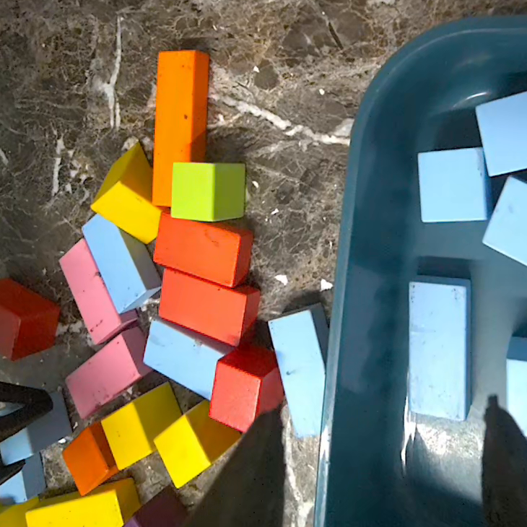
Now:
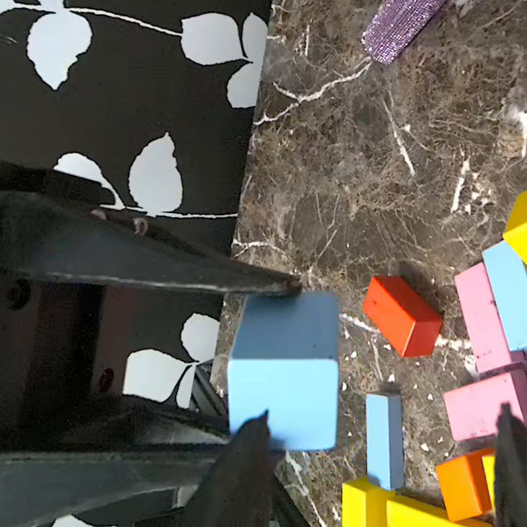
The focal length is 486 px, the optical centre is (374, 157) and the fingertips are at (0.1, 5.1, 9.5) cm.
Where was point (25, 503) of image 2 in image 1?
out of view
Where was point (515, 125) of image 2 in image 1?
[100, 96]
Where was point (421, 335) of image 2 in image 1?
[33, 331]
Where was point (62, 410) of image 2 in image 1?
out of view
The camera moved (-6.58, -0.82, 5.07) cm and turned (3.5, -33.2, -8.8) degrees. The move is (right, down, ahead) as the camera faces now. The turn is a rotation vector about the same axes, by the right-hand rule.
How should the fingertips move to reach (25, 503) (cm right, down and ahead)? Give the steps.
Match in image 1: out of view, so can't triangulate
Depth ≈ 12.1 cm
Right of the camera ≈ -8.7 cm
Down from the camera ≈ 8.1 cm
From the fingertips = (right, down, depth) − fingertips = (-8.7, 8.1, 12.1) − (0.1, 5.1, 9.5) = (-8.8, 3.0, 2.6) cm
Between the fingers? no
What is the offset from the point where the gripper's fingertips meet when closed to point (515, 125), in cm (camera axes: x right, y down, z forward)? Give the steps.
Match in image 1: (100, 96)
Lens distortion: small
With the camera's turn undone = (100, 96) rotated by (-3.5, 33.2, 8.8) degrees = (414, 117)
Shift in x = 414 − 515 = -101 px
Pixels from centre = 414 − 374 = 40 px
Depth = (focal length × move right − pixels from centre × move ahead) ÷ shift = (486 × (-6.58) − 40 × 5.07) ÷ (-101) = (-3197.88 − 202.8) ÷ (-101) = -3400.68 ÷ (-101) = 33.7 cm
Right of the camera = (x − centre x) × depth ÷ focal length = (515 − 374) × 33.7 ÷ 486 = 9.8 cm
Down from the camera = (y − centre y) × depth ÷ focal length = (125 − 157) × 33.7 ÷ 486 = -2.2 cm
From the fingertips = (right, down, depth) − fingertips = (9.8, -2.2, 33.7) − (0.1, 5.1, 9.5) = (9.7, -7.3, 24.2) cm
Between the fingers? no
